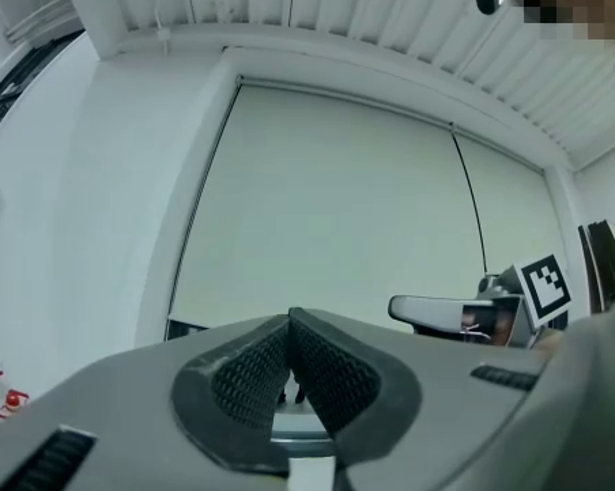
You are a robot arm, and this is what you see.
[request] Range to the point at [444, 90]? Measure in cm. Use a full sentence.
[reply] Measured from the camera, the point at [444, 90] is 106.3 centimetres away.
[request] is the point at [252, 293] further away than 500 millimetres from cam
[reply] yes
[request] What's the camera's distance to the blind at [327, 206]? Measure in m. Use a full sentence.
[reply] The blind at [327, 206] is at a depth of 0.947 metres.
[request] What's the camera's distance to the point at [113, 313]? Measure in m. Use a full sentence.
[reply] From where the picture was taken, the point at [113, 313] is about 0.518 metres away.
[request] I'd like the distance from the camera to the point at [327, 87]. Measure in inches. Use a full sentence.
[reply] The z-distance from the camera to the point at [327, 87] is 42.6 inches.
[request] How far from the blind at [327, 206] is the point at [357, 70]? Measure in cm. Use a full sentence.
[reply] Between the point at [357, 70] and the blind at [327, 206], the distance is 93.3 centimetres.
